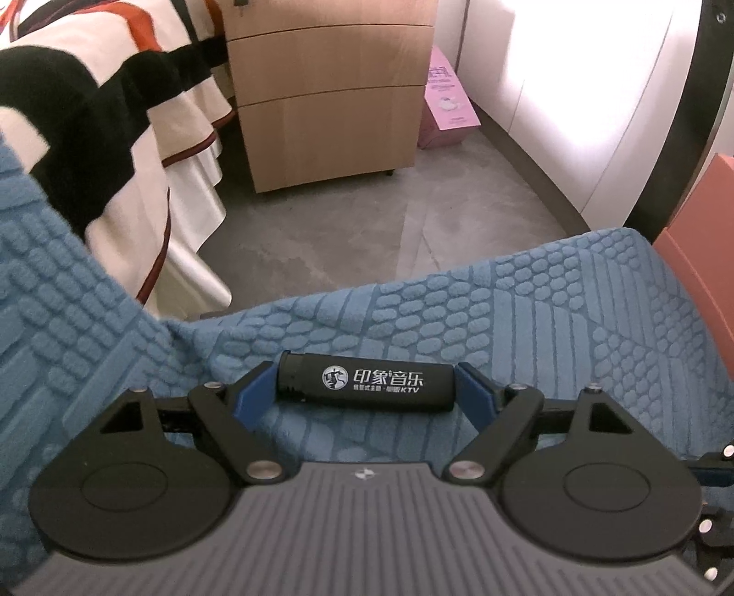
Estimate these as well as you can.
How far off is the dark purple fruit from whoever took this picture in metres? Dark purple fruit not found
Find a lighter and give the pixel. 367,383
In this picture, how far from the camera is the surface at 423,170 in metres? About 0.923 metres
What's the depth of the blue cover at 505,312 in this frame in metres? About 0.186 metres
